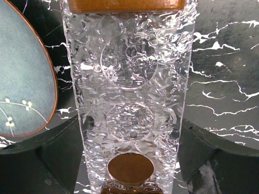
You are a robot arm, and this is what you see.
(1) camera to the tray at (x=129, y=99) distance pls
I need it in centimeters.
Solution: 11.3 cm
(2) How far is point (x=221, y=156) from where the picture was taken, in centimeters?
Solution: 6.7 cm
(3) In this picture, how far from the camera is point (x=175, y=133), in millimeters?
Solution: 123 mm
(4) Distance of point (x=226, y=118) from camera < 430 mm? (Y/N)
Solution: Y
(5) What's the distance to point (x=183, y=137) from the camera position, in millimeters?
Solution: 117 mm
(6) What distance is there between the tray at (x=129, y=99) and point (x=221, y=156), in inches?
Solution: 2.5 in
